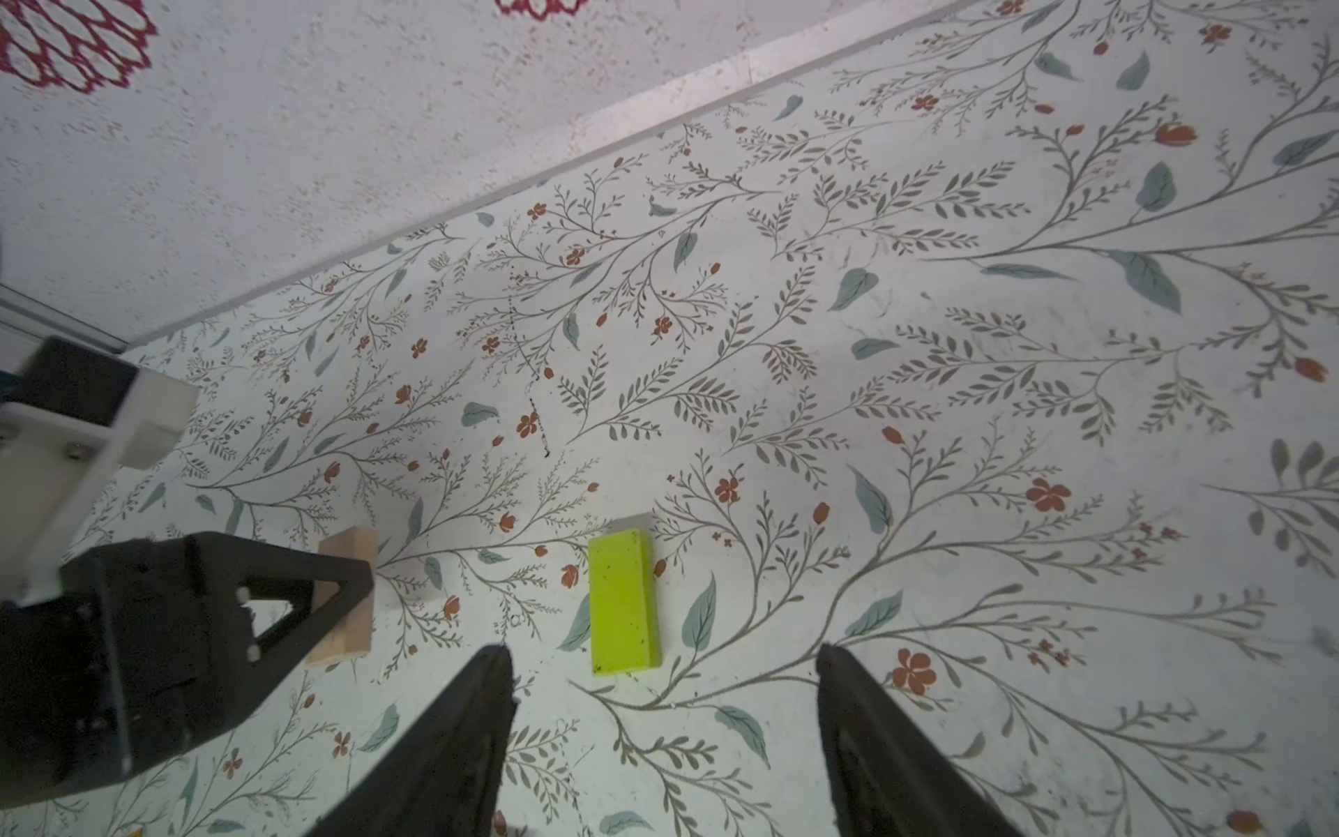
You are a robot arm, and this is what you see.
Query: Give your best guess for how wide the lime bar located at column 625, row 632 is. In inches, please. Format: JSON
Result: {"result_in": 1.3}
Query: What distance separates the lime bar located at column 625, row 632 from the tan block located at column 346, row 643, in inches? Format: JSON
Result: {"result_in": 5.3}
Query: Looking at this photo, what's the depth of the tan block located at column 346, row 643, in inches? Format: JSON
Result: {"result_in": 8.8}
